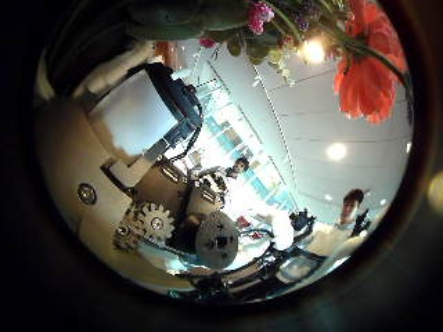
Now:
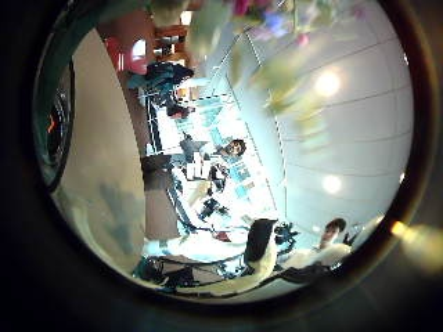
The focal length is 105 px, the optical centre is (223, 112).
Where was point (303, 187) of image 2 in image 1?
[308, 158]
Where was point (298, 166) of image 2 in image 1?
[298, 139]
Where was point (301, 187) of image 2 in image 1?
[305, 158]
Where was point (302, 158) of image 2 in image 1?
[301, 130]
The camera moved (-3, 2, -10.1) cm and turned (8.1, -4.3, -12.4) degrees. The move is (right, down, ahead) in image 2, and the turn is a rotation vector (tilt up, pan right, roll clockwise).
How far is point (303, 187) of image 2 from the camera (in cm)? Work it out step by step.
Same point in image 1: (308, 158)
Lens distortion: too large to triangulate
Depth ≈ 157.1 cm
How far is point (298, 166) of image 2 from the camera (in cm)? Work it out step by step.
Same point in image 1: (298, 139)
Lens distortion: too large to triangulate
Depth ≈ 172.9 cm
